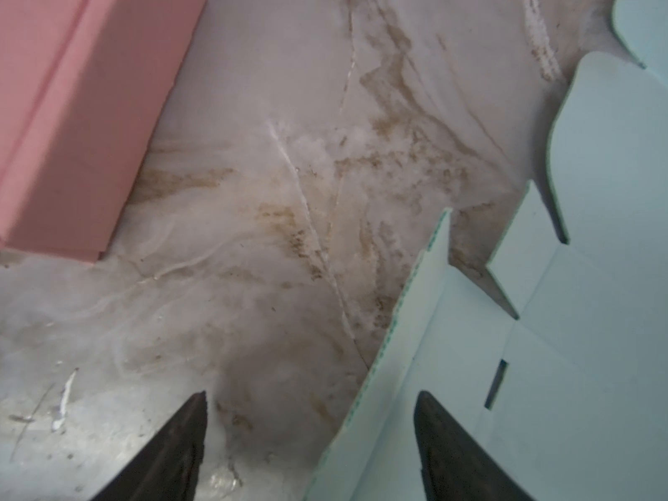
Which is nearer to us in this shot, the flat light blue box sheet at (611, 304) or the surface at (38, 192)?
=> the surface at (38, 192)
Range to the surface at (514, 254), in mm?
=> 113 mm
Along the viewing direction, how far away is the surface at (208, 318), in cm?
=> 10.1 cm
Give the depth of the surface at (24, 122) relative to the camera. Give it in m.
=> 0.056 m
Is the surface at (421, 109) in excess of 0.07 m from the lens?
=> yes
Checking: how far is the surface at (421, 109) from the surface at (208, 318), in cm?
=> 12.0 cm
